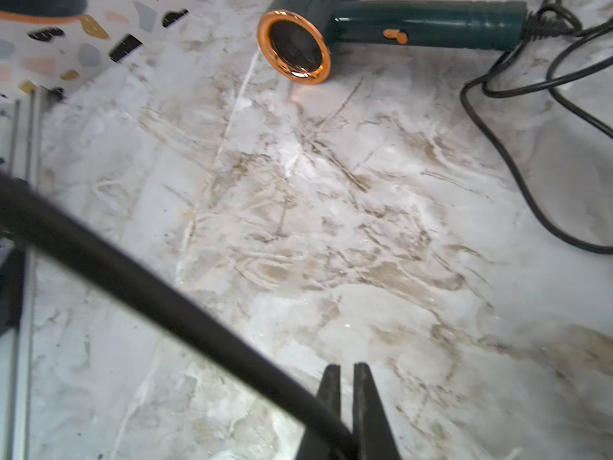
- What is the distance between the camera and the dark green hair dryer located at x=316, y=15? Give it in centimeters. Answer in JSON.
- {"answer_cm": 26.7}
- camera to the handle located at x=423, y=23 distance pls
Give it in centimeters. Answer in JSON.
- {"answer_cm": 25.9}
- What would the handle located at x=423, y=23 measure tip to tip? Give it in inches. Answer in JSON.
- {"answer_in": 6.3}
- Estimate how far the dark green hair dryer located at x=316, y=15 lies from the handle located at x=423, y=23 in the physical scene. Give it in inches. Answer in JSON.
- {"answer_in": 3.7}
